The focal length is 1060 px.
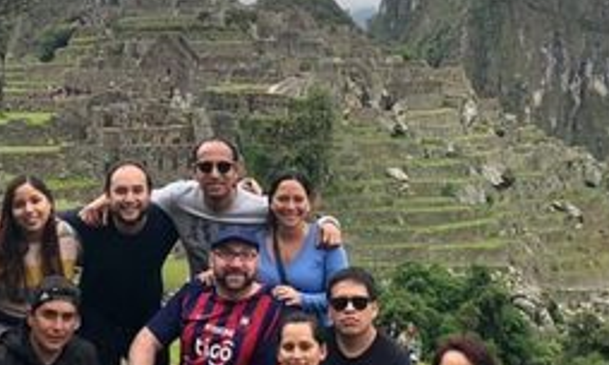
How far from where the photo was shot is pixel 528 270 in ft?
139

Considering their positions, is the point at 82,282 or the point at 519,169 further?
the point at 519,169

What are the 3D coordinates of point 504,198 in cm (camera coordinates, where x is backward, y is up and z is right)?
(-4949, -73, 942)

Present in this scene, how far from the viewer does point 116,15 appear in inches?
2325

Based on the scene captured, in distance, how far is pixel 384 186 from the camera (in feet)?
135

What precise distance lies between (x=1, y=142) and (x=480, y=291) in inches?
586

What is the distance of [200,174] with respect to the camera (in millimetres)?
5597

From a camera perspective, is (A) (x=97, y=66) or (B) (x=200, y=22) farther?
(B) (x=200, y=22)

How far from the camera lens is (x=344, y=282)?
4935mm

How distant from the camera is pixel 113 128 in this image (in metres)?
29.6

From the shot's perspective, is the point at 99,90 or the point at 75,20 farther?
the point at 75,20

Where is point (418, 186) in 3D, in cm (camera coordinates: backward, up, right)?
(-4264, -14, 461)

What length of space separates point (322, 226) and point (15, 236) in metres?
1.61

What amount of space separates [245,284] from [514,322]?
28.5 metres

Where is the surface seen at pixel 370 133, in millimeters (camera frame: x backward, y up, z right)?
(-45705, 2131, 2862)

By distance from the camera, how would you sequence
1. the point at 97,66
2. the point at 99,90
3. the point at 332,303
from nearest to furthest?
the point at 332,303 → the point at 99,90 → the point at 97,66

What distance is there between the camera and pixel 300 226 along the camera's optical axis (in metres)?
5.63

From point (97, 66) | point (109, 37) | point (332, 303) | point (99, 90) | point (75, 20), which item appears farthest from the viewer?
point (75, 20)

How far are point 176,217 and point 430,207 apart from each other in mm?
35587

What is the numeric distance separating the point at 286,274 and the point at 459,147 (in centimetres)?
4834

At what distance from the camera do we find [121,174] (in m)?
5.55

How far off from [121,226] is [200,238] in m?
0.45

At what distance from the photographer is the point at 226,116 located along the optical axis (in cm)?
3975
